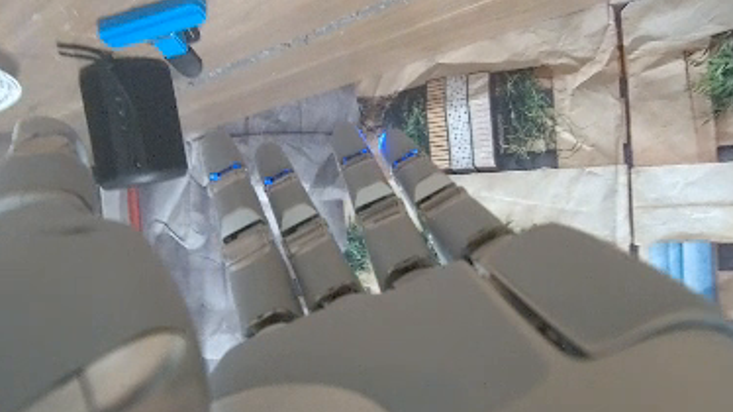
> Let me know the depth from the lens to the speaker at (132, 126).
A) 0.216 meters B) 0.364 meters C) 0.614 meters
B
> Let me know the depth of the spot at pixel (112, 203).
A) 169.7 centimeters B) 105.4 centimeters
B
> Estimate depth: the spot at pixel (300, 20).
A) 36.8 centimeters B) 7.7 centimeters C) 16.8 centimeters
A
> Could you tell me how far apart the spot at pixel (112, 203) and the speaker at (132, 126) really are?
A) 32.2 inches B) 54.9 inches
A
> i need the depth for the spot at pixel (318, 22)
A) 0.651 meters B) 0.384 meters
B
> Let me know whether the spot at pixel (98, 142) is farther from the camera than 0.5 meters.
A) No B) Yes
A
